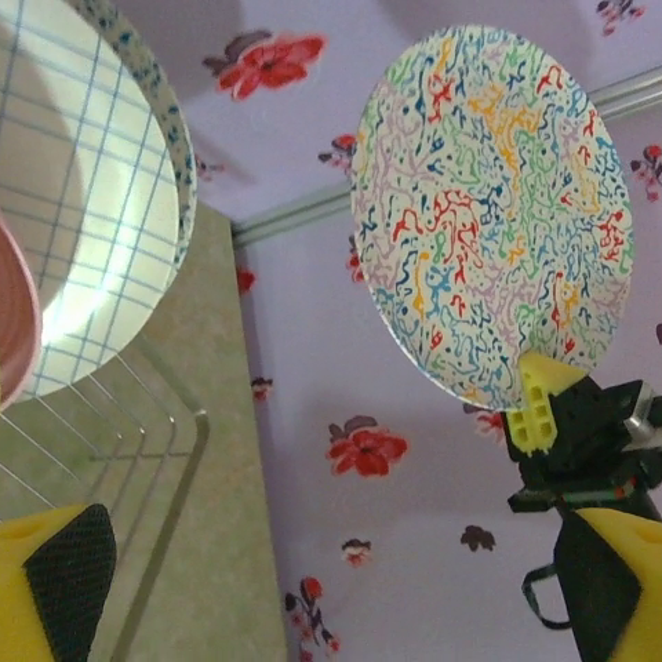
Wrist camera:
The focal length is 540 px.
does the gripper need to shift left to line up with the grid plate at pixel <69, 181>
Yes
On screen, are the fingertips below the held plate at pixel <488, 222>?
Yes.
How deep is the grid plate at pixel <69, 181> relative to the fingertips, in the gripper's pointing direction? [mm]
Roughly 225 mm.
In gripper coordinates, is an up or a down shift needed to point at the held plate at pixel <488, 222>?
To aim directly at the held plate at pixel <488, 222>, the end effector must shift, in its own frame, down.
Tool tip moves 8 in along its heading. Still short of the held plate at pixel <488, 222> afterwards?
Yes
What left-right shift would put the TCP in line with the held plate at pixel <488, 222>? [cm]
9.8 cm right to line up with the held plate at pixel <488, 222>.
